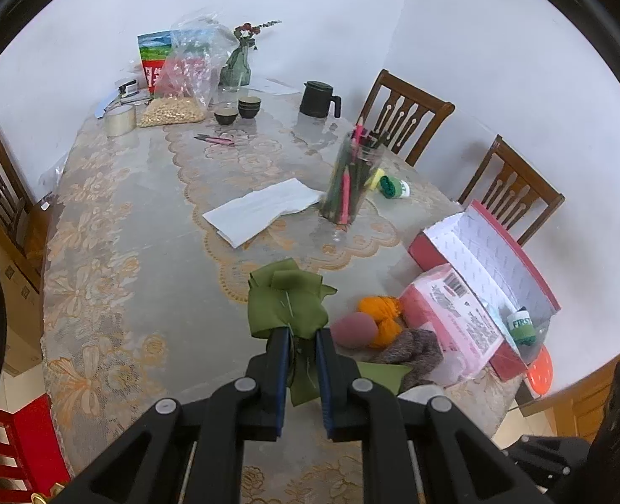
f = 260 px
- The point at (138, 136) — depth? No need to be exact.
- approximately 19 in
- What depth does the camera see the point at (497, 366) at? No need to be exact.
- approximately 11 in
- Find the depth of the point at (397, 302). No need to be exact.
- approximately 12 in
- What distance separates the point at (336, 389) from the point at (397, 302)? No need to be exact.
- approximately 10 in
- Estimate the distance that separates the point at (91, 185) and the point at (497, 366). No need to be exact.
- approximately 30 in
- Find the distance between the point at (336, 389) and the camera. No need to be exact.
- approximately 3 in
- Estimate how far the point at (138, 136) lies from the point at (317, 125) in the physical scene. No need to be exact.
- approximately 19 in
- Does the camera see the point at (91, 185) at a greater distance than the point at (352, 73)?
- no
